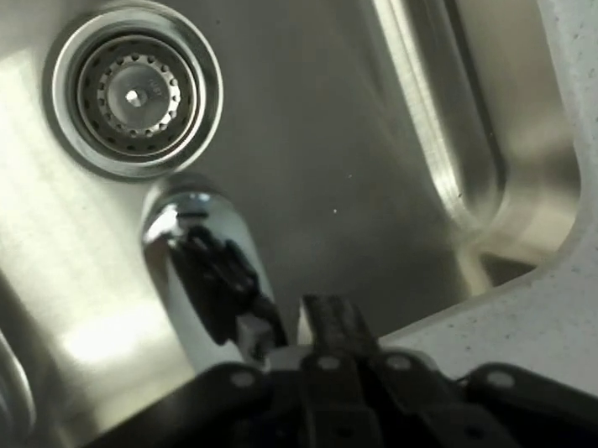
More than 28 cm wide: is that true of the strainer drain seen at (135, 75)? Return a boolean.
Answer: False
